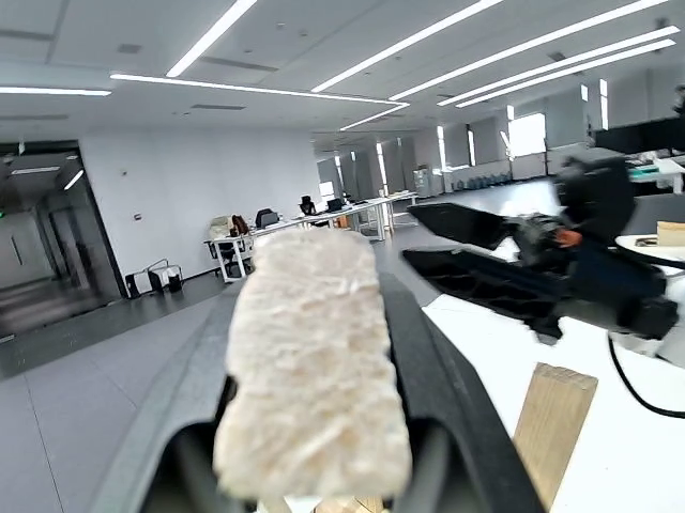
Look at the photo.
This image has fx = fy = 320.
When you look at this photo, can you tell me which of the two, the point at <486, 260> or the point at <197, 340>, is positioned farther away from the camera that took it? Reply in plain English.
The point at <486, 260> is the farther one.

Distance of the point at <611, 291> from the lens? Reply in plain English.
Around 8.5 in.

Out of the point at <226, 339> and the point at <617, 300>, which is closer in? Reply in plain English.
The point at <226, 339> is in front.

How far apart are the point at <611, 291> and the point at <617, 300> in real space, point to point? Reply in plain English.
I'd say 0.3 in.

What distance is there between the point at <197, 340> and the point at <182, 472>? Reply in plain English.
Straight line: 0.9 in.

